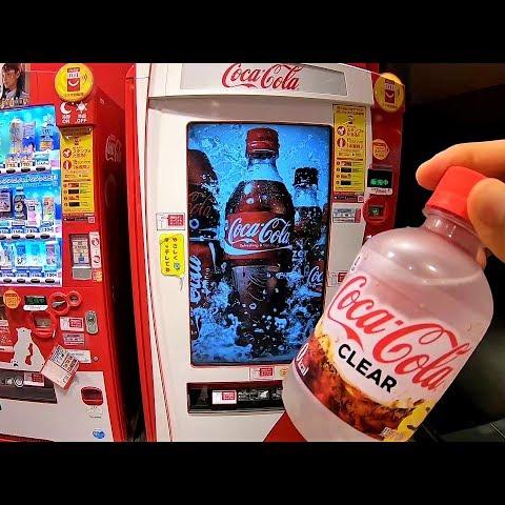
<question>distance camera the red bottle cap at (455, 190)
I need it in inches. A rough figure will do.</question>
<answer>Roughly 7in</answer>
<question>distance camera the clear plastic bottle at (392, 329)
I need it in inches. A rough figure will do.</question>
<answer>Roughly 7in</answer>
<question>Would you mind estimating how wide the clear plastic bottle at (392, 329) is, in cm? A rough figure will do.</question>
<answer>Roughly 7cm</answer>
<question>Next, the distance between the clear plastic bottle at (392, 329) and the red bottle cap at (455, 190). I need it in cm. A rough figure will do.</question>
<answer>Roughly 7cm</answer>
